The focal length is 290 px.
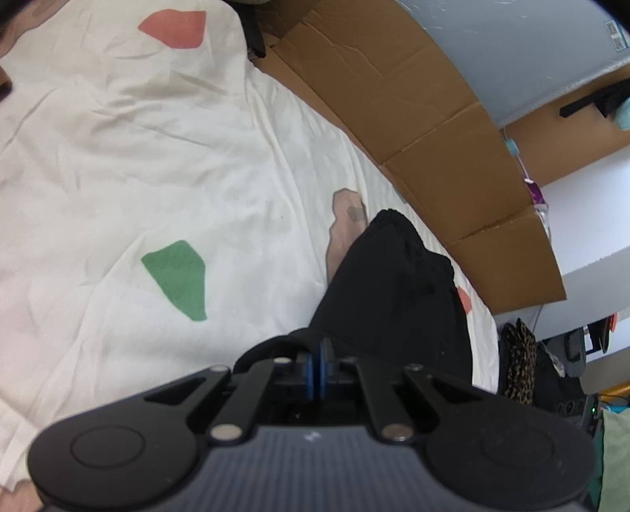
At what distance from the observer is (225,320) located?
0.185 metres

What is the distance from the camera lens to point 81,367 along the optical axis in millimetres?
114

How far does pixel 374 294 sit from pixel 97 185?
0.774 feet

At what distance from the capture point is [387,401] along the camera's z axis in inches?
2.79

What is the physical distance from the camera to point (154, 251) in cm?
16.5

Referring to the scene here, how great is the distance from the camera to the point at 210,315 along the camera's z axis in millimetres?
179

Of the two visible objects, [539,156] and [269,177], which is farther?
[539,156]

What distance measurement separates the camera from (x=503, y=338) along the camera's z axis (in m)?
0.564

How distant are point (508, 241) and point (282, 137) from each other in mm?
439

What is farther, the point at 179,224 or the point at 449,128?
the point at 449,128

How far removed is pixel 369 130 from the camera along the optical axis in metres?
0.454

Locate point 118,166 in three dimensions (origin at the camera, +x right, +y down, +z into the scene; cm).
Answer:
(-13.2, -7.8, 15.8)

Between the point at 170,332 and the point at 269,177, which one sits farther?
the point at 269,177

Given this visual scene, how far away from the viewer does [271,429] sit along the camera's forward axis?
0.062 meters

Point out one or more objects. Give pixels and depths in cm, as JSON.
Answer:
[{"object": "bedsheet", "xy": [156, 156], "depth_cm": 18.0}]

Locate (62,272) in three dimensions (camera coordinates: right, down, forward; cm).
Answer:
(-14.0, -0.4, 11.9)

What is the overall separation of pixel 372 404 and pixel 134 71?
27.1 centimetres

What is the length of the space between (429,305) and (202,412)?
28.6 centimetres
